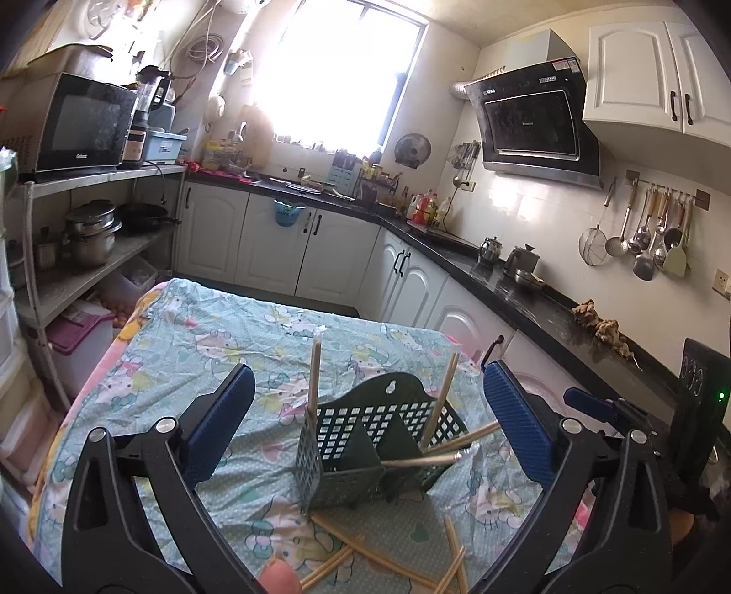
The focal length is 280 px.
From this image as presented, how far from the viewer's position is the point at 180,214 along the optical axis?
1.371m

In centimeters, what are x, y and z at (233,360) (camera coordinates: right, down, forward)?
(-22.0, 11.7, 42.7)

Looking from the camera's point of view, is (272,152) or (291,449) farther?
(272,152)

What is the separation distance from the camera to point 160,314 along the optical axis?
0.443 m

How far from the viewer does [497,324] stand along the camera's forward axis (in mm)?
729

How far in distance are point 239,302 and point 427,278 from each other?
2.521 ft

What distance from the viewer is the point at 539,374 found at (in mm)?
555

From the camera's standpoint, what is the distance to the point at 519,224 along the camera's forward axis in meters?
1.350

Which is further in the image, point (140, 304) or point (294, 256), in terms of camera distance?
point (294, 256)

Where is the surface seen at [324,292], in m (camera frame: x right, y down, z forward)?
(-0.267, 0.010, 1.839)

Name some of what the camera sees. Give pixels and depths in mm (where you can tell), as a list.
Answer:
- black counter [548,315]
- dark green slotted utensil basket [365,443]: 257 mm

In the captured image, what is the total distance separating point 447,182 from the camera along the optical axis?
2079mm

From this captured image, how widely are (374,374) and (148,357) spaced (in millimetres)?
409

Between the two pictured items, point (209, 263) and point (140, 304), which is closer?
point (140, 304)

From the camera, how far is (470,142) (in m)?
1.856

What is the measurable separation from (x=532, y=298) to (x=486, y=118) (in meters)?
1.198

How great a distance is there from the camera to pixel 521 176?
1.360 m

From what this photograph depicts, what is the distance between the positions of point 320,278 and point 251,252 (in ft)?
1.551
